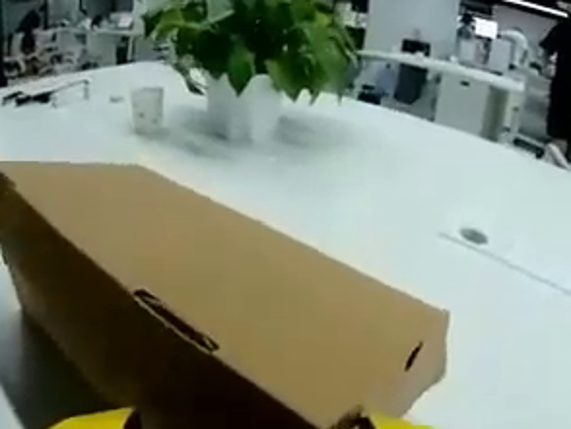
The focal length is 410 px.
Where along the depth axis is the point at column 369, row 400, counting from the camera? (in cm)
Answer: 11.2 cm.
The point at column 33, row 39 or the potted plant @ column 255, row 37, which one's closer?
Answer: The potted plant @ column 255, row 37.
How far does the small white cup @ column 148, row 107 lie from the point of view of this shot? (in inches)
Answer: 29.4 in.
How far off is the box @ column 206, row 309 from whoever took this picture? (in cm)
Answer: 13.2 cm.
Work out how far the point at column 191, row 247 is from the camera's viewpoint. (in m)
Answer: 0.172 m.
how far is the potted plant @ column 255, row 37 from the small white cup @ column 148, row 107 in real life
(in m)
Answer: 0.264 m.
